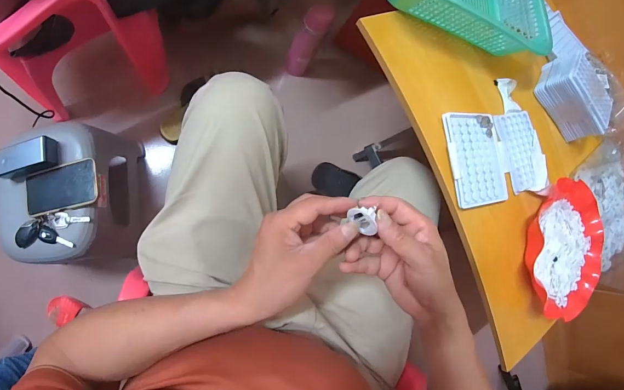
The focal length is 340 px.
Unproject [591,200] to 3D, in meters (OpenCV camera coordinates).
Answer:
(0.501, 0.004, 0.451)

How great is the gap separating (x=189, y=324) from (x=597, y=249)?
0.67 m

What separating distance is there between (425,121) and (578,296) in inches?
16.21

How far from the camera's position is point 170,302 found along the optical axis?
28.2 centimetres

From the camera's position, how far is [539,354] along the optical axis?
105.9 centimetres

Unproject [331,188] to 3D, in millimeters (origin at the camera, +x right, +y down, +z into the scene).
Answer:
(52, -18, 911)

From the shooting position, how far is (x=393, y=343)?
1.446 ft

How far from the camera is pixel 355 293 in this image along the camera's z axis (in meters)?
0.46

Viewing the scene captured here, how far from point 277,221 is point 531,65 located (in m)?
0.56

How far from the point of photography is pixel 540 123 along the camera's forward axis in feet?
1.66

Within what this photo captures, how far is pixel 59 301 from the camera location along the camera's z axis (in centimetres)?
67.7

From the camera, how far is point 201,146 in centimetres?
37.0

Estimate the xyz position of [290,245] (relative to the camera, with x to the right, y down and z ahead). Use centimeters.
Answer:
(-1.9, 4.5, 29.7)

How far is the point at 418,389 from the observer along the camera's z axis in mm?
412

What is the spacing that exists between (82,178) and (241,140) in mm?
315

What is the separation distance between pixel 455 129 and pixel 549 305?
1.030ft

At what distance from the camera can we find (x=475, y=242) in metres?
0.43

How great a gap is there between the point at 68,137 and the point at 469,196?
2.229ft
